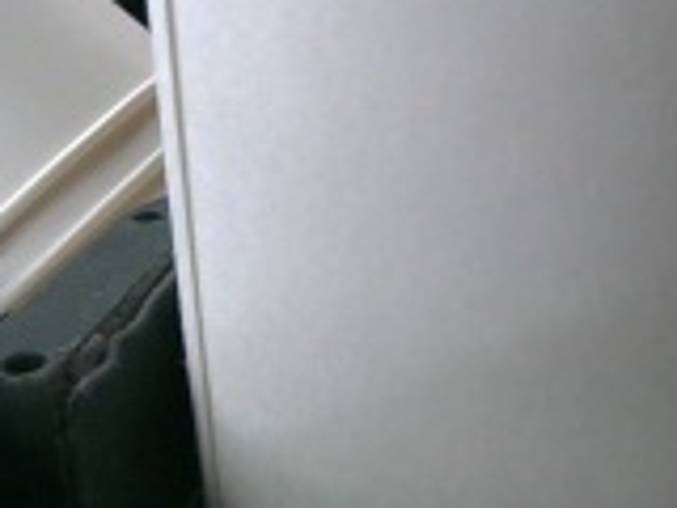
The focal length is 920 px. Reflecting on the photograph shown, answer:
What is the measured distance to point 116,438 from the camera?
0.248 ft

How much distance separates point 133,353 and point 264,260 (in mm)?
19

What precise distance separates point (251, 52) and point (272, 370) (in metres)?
0.022

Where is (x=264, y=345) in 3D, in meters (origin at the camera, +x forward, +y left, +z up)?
(0.067, 0.005, -0.006)

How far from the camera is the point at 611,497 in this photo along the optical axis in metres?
0.060

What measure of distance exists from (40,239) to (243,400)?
192 mm

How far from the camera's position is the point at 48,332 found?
75 millimetres

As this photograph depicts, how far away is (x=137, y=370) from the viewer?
78 mm

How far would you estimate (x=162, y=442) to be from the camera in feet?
0.268

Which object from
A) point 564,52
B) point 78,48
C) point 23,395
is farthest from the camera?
point 78,48

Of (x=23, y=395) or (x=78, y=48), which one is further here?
(x=78, y=48)

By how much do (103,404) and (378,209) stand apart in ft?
0.095

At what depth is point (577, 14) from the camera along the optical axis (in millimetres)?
48

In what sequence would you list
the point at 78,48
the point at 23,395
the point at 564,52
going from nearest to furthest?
the point at 564,52, the point at 23,395, the point at 78,48

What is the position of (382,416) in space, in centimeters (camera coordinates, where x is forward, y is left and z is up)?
(6.3, -0.3, -1.1)

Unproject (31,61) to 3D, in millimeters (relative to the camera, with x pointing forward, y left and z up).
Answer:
(246, 75, 49)

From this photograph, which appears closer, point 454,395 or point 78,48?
point 454,395

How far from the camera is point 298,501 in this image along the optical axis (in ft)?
0.231

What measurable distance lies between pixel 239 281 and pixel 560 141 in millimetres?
26

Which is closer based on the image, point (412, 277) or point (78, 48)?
point (412, 277)

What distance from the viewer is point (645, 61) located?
4.8 cm

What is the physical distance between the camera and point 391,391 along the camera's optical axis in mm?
62
